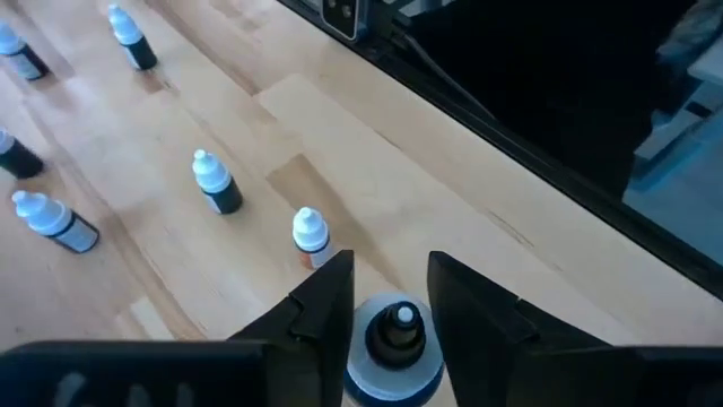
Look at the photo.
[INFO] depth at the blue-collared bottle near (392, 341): 0.10 m
